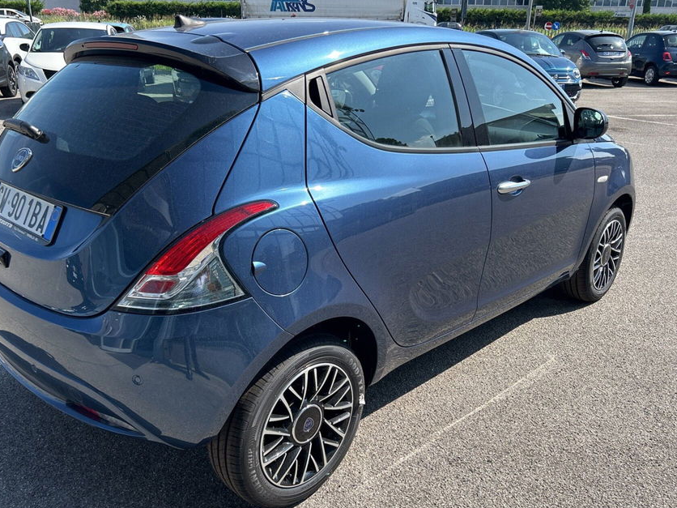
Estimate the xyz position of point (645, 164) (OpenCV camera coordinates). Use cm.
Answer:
(416, -121, 903)

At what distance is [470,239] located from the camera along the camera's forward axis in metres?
3.05

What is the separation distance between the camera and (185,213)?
2.11 m

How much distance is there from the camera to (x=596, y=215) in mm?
4112

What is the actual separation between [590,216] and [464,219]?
1.45 meters

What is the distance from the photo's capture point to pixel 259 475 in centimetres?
239

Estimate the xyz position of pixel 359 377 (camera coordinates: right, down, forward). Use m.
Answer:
(0.09, 0.50, 2.69)

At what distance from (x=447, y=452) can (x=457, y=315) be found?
0.64 meters

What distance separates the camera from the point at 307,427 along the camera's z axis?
2530 millimetres

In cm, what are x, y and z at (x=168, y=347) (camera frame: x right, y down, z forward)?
(-53, 29, 207)

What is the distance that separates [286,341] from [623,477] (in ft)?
5.26

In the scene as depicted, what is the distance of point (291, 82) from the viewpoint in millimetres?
2405

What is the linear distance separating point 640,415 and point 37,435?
2.84 meters

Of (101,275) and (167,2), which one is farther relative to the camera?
(167,2)

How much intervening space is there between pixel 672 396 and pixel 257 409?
7.59 ft

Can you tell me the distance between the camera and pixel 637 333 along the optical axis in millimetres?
4132

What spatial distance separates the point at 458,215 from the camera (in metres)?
2.94

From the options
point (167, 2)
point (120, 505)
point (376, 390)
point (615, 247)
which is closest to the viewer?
point (120, 505)

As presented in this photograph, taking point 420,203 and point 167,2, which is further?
point 167,2

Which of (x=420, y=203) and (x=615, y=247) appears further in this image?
(x=615, y=247)

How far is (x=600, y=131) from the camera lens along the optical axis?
3795 millimetres

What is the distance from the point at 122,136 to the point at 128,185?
0.24 meters

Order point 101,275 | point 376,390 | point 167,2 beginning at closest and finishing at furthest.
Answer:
point 101,275 → point 376,390 → point 167,2
